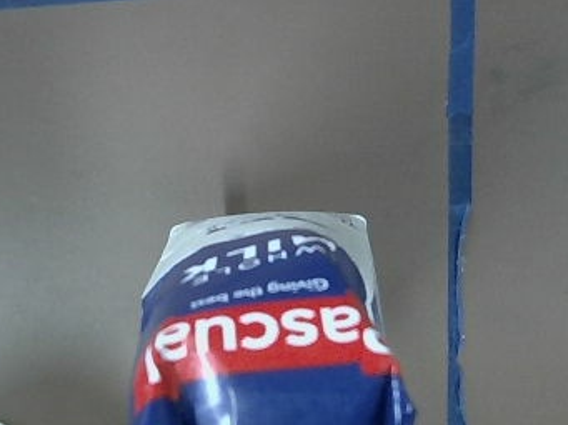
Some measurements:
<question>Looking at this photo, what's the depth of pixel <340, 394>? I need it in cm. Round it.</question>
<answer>14 centimeters</answer>
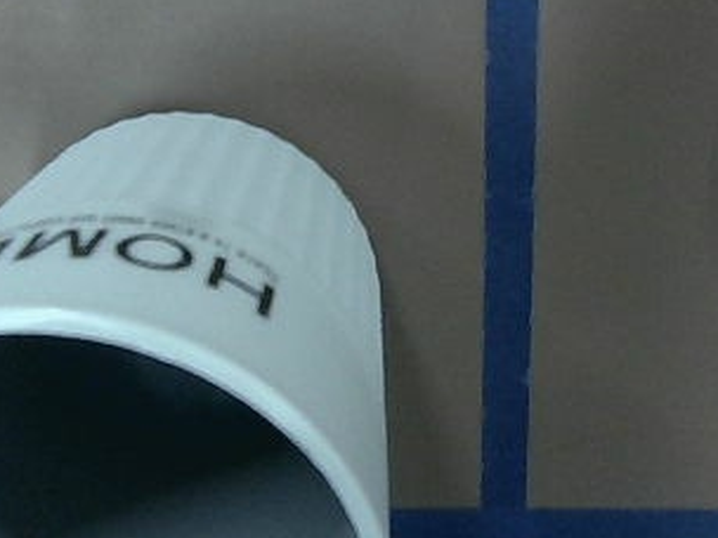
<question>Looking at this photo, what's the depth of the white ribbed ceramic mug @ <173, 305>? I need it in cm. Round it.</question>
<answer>13 centimeters</answer>
